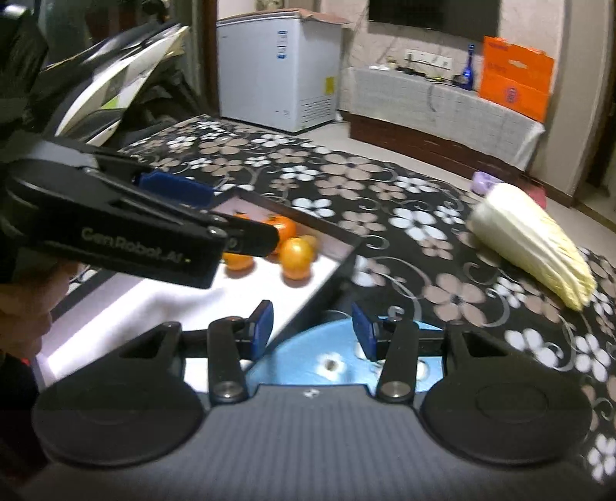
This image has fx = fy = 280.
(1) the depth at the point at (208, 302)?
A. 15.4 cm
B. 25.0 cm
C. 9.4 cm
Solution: B
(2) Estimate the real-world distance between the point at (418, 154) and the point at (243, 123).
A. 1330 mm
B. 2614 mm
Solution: A
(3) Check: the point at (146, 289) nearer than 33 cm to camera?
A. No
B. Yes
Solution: B
